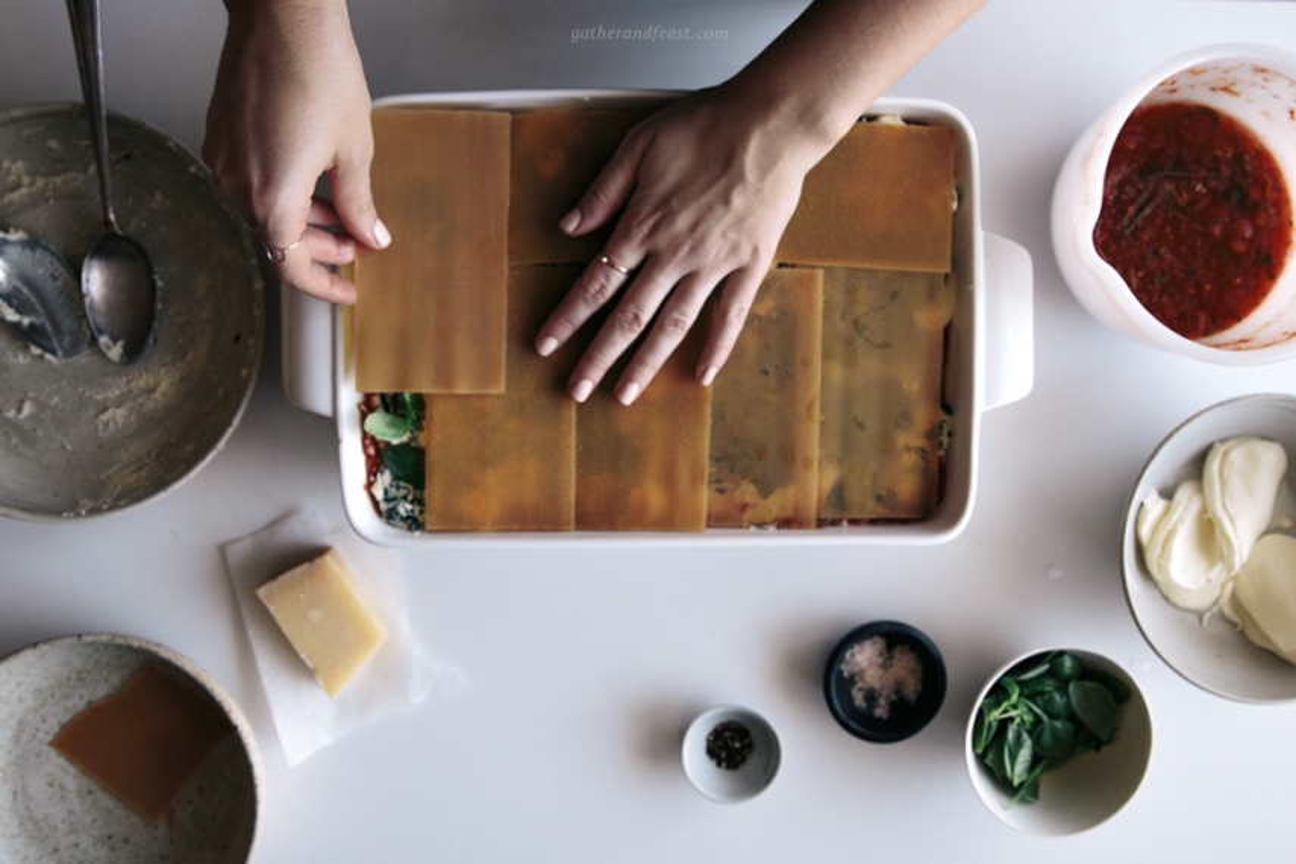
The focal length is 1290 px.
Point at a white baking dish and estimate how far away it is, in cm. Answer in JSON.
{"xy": [969, 352], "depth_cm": 65.6}
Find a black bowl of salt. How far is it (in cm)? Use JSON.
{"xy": [884, 681], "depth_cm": 73.9}
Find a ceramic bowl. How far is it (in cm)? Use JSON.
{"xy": [1078, 775], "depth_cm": 74.3}
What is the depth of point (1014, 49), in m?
0.735
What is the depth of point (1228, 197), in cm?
71.8
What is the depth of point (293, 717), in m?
0.735
